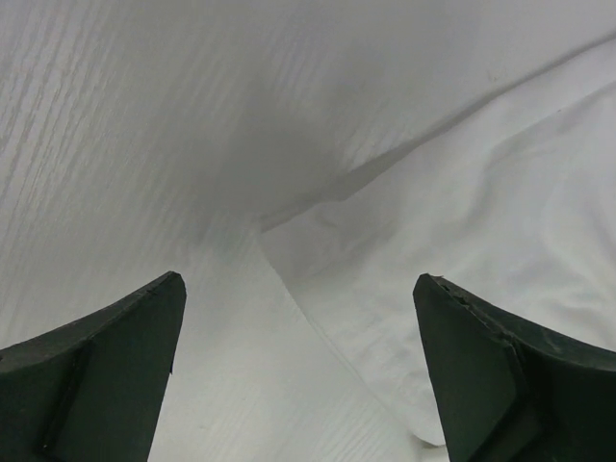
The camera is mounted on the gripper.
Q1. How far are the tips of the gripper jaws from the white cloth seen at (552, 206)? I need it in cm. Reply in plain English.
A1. The separation between the fingertips and the white cloth seen at (552, 206) measures 11.8 cm.

